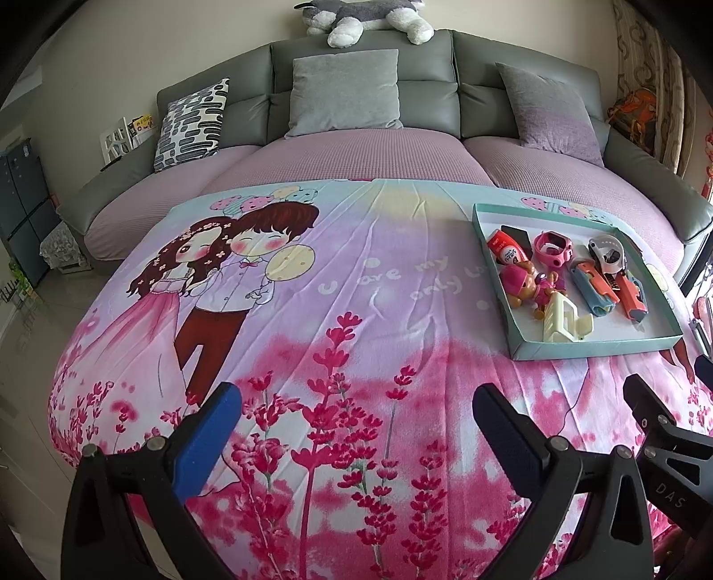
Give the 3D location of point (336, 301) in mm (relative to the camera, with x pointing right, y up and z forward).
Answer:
(-19, 6, 280)

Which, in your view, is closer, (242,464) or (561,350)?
(242,464)

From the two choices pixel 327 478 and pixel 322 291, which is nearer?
pixel 327 478

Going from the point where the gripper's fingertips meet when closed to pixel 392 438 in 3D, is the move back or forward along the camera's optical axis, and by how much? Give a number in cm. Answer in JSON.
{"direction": "forward", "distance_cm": 5.1}

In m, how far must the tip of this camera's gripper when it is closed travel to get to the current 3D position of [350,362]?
0.100

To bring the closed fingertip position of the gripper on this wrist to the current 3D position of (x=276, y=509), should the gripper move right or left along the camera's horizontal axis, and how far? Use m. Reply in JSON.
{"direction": "left", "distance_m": 0.054}

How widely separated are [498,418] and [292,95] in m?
1.107

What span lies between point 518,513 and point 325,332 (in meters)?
0.227

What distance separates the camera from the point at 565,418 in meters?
0.164

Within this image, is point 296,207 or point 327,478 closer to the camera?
point 327,478

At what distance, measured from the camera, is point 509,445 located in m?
0.076

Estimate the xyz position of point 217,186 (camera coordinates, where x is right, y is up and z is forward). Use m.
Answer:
(-0.363, 0.319, 0.606)

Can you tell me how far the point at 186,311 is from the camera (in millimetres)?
285

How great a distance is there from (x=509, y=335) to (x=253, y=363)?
0.236 meters

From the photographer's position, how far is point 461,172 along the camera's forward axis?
1.723 feet

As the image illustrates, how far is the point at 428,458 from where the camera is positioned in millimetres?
167

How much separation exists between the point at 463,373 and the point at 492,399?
0.123 metres

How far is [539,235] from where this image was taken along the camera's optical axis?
29.7 centimetres

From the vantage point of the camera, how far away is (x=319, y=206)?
1.350 feet

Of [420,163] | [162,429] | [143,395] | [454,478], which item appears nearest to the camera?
[454,478]

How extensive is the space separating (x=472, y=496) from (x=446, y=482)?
0.87 inches

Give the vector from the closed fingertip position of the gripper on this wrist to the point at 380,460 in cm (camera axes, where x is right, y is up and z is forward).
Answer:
(1.8, -7.2, 3.9)

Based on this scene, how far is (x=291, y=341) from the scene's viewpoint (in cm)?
25.1

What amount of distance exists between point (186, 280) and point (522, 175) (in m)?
0.722

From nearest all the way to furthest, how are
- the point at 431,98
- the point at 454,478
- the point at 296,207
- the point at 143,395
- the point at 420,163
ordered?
1. the point at 454,478
2. the point at 143,395
3. the point at 296,207
4. the point at 420,163
5. the point at 431,98

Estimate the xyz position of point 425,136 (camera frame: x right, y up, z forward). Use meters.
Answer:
(0.222, 0.537, 0.718)

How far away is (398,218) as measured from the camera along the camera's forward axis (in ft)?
1.210
